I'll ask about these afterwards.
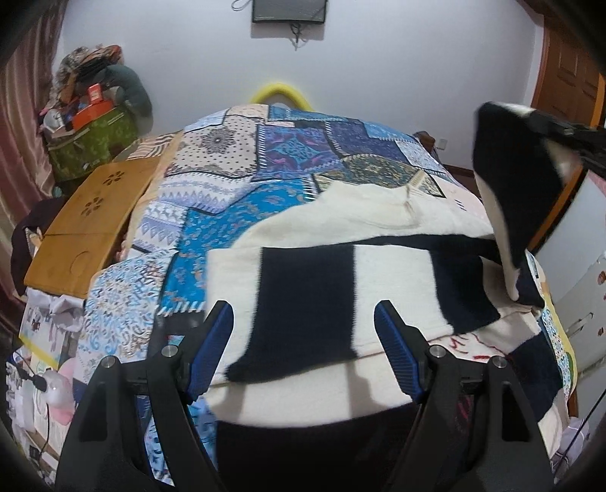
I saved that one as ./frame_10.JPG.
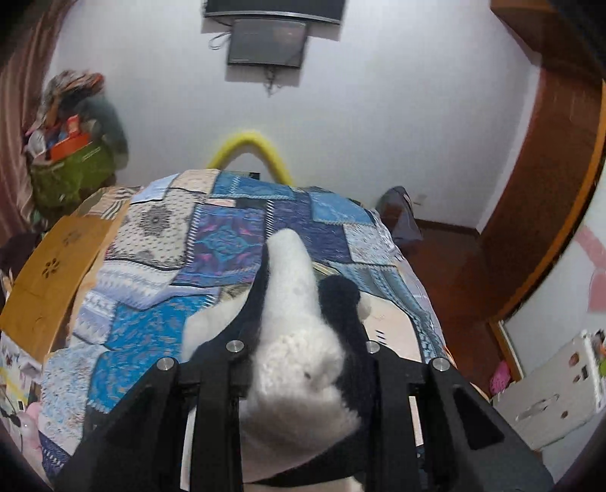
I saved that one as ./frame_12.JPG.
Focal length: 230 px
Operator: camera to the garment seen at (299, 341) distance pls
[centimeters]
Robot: 8 centimetres.
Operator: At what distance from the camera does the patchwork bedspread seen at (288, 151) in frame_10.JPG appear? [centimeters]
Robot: 53 centimetres.
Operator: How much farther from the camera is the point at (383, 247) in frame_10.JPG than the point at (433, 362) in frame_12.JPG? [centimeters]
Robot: 19 centimetres.
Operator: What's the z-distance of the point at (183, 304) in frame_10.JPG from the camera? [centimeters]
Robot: 24 centimetres.
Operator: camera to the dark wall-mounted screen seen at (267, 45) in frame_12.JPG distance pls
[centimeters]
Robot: 84 centimetres.
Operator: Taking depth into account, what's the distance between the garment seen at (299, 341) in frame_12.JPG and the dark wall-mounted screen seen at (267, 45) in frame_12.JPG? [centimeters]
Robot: 131 centimetres.
